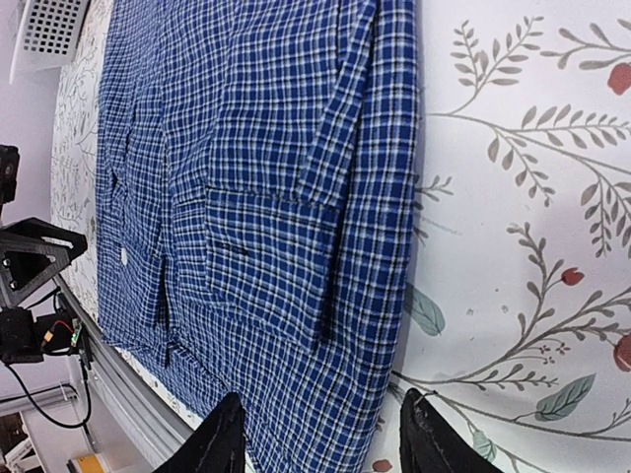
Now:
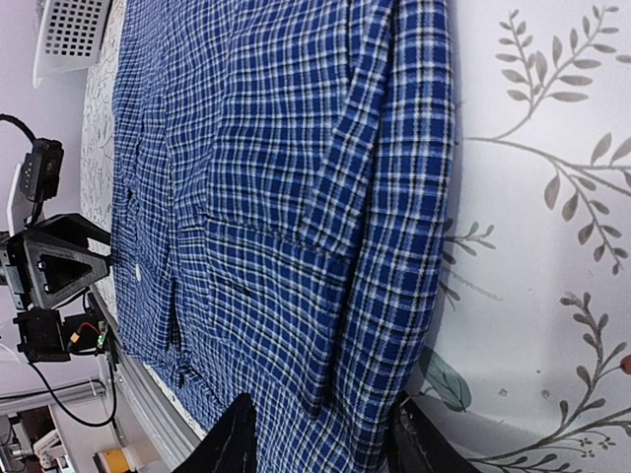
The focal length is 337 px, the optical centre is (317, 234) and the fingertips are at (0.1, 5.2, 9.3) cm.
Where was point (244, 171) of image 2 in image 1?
[245, 146]
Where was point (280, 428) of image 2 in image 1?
[276, 378]
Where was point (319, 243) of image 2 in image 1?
[314, 199]
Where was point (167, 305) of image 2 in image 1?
[156, 283]
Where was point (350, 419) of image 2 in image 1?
[352, 345]
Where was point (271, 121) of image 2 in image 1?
[269, 105]
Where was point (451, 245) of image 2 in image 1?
[419, 195]
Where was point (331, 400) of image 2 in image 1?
[329, 337]
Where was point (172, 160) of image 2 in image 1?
[167, 144]
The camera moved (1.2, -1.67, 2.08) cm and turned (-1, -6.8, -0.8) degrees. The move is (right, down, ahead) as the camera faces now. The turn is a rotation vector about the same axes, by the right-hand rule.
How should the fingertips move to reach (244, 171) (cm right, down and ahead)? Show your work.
Match in image 1: (245, 146)
Lens distortion: small
Without the rotation = (245, 146) rotated by (1, 6.8, 0.8) degrees = (287, 141)
Shift in x = 287 - 244 = 43 px
Pixels from centre = 287 - 317 = -30 px
Depth = (focal length * move right - pixels from centre * move ahead) / shift = (337 * 1.2 - (-30) * 2.08) / 43 = (404.4 - (-62.4)) / 43 = 466.8 / 43 = 10.9 cm
Right of the camera = (x - centre x) * depth / focal length = (244 - 317) * 10.9 / 337 = -2.4 cm
Down from the camera = (y - centre y) * depth / focal length = (171 - 234) * 10.9 / 337 = -2.0 cm
From the fingertips = (right, down, depth) - fingertips = (-2.4, -2.0, 10.9) - (0.1, 5.2, 9.3) = (-2.5, -7.2, 1.6) cm
Would closing now pinch that exact spot? no
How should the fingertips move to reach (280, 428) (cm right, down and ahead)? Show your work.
Match in image 1: (276, 378)
Lens distortion: too large to triangulate
Depth ~ 11.6 cm
Right of the camera ~ -1.4 cm
Down from the camera ~ 7.5 cm
From the fingertips = (right, down, depth) - fingertips = (-1.4, 7.5, 11.6) - (0.1, 5.2, 9.3) = (-1.5, 2.3, 2.3) cm
Would closing now pinch that exact spot? no
